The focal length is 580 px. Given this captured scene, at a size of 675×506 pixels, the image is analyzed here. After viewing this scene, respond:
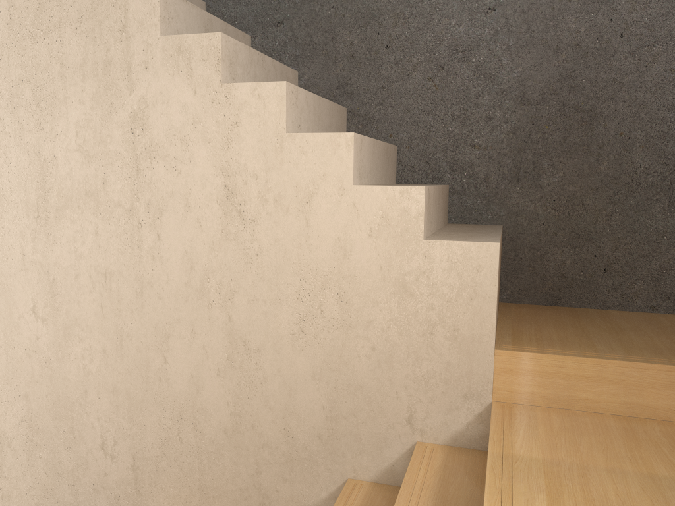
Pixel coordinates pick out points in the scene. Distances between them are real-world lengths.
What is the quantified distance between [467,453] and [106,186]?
1686 mm

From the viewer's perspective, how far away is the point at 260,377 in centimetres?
222

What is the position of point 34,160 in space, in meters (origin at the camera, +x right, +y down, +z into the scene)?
(-1.24, -0.38, 2.40)

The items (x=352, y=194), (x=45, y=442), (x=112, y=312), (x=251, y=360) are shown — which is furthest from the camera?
(x=45, y=442)

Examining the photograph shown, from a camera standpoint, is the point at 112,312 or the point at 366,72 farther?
the point at 366,72

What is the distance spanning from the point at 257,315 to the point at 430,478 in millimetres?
843

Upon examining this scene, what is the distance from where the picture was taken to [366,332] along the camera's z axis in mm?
2082

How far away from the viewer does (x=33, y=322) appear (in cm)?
250

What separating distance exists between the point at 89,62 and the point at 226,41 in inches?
22.5

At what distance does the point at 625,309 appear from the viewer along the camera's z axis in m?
2.57

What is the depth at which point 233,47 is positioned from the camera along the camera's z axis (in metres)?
2.20

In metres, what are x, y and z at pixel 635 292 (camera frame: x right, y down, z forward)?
(1.30, 0.17, 2.55)

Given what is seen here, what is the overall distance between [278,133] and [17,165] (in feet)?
3.83

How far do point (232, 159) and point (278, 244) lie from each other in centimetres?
35

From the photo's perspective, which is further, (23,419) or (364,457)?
(23,419)

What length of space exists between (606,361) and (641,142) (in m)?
1.11

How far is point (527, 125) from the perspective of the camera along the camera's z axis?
260 cm

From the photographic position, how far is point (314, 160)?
6.76 feet

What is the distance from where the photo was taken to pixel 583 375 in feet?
6.20

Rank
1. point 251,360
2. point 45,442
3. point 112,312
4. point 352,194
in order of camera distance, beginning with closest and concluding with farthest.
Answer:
point 352,194 → point 251,360 → point 112,312 → point 45,442

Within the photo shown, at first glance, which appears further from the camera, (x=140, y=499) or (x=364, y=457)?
(x=140, y=499)

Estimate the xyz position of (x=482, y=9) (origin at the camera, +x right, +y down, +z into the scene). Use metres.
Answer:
(0.64, -1.08, 2.59)

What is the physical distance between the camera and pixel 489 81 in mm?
2620
